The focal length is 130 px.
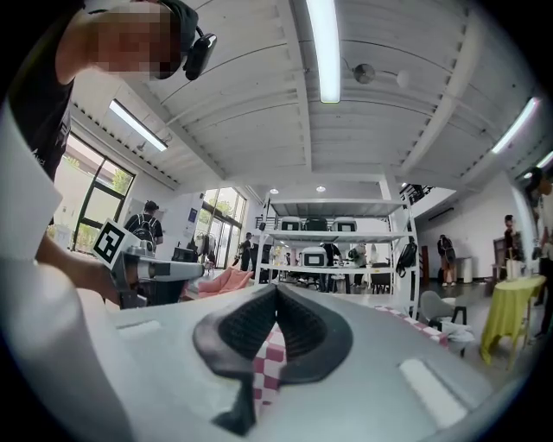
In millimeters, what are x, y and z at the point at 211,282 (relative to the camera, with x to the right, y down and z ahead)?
(-1096, 1038, 1923)

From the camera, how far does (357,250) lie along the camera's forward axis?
4.123 meters

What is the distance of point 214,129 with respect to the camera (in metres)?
1.755

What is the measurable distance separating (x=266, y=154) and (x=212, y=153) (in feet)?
3.671

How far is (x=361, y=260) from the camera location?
12.984 ft

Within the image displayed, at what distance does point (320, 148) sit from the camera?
203.0 centimetres

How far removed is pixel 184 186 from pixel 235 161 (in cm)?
207.5

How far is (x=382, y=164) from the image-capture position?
6.702 ft

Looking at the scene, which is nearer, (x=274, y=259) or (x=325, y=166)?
(x=274, y=259)

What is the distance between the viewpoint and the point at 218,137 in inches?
76.13

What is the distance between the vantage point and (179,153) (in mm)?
2236

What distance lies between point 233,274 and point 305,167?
2.483m

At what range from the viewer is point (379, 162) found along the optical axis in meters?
2.033

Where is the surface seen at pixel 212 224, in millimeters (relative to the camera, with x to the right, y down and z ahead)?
(-2829, 182, 5427)

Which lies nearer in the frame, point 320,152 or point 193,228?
point 320,152

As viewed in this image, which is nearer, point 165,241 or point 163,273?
point 163,273

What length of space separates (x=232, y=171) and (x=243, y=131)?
116.9cm

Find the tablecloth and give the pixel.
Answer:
(269, 372)
